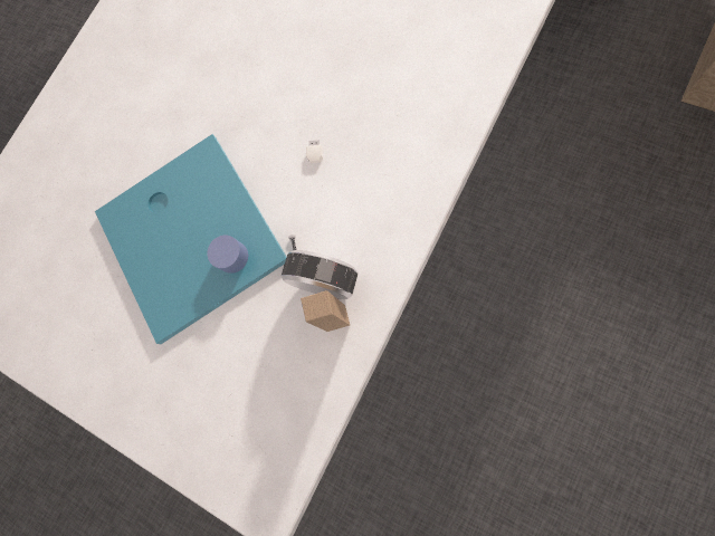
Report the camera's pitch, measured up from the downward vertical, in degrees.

17

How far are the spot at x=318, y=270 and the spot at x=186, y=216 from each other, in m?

0.238

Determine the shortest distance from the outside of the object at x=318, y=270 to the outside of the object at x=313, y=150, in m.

0.138

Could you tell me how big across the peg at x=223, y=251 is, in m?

0.042

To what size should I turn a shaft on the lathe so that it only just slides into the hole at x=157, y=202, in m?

0.030

